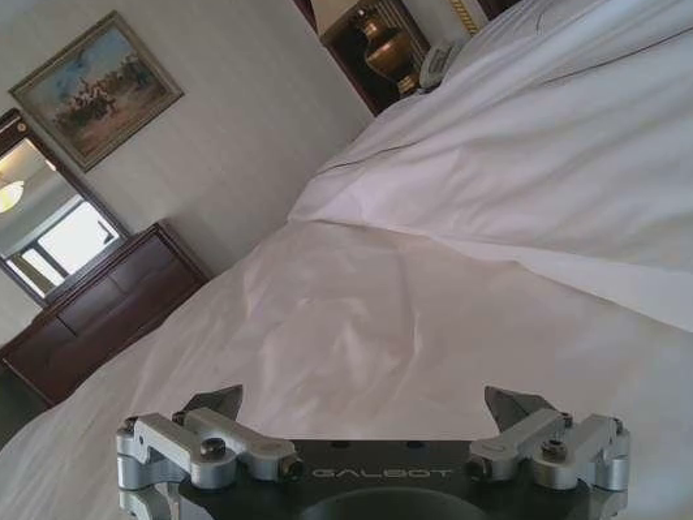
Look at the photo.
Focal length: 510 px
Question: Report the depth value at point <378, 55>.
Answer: Looks like 225.6 centimetres.

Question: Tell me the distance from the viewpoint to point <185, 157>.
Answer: Maybe 331.1 centimetres.

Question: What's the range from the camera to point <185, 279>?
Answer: Looks like 294.1 centimetres.

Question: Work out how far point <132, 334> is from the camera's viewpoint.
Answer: That's 290.1 centimetres.

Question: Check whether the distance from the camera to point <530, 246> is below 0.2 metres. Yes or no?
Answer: no

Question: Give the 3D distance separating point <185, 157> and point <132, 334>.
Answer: They're about 118.3 centimetres apart.

